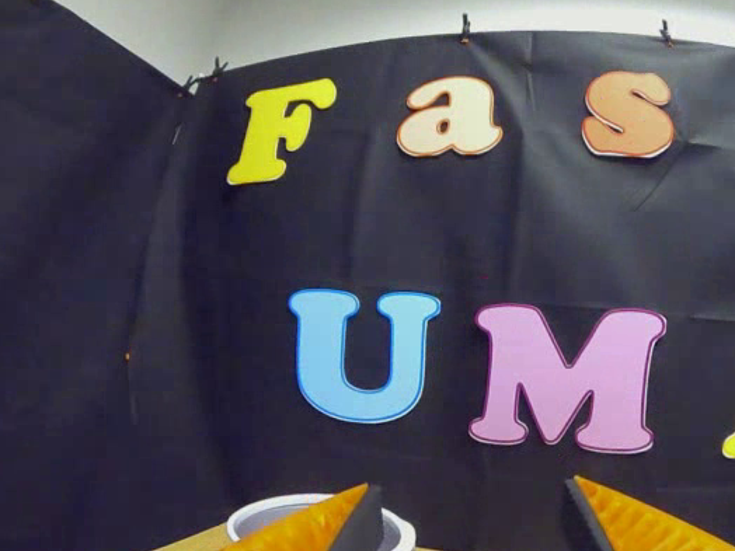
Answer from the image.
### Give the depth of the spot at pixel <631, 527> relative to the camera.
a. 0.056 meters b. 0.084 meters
b

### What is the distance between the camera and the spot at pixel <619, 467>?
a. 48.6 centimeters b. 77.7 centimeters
a

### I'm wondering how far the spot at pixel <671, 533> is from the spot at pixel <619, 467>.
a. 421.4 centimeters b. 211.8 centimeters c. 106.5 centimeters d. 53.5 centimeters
d

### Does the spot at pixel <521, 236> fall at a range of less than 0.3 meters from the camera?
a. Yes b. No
b

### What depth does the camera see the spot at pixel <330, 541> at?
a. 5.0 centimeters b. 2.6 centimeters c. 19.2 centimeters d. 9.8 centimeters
d

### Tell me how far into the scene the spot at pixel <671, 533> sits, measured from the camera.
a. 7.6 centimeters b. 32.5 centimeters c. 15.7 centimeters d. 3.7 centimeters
a

